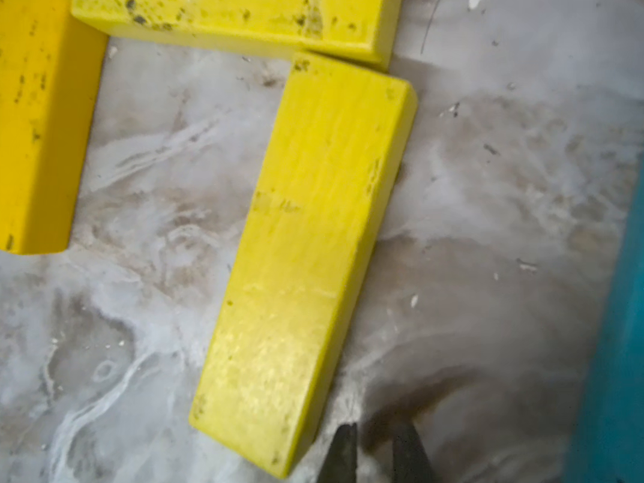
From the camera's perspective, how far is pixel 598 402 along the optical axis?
7.4 centimetres

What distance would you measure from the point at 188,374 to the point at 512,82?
114 millimetres

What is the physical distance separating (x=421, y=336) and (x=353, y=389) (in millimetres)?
22

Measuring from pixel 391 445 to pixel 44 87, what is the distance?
0.428 ft

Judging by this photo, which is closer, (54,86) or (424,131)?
(424,131)

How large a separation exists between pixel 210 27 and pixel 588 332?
0.111 m

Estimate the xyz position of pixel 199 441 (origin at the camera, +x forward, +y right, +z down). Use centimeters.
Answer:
(12.4, -3.3, 5.3)

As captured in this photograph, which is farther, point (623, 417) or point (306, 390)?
point (306, 390)

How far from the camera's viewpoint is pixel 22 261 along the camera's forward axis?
5.85 inches

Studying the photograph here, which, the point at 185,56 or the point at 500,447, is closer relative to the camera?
the point at 500,447

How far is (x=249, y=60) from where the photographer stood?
114 mm

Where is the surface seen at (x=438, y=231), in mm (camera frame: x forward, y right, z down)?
(95, 29, -2)

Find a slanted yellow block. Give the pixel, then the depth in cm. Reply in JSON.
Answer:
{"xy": [308, 257], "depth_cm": 9.4}

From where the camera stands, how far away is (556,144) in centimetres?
8.4

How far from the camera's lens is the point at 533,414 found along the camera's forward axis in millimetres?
89

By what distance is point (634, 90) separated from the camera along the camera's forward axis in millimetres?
78

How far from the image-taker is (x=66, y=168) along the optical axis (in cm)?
13.2

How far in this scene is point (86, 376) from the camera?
5.48 inches

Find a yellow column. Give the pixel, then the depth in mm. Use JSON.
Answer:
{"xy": [27, 95], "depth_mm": 125}
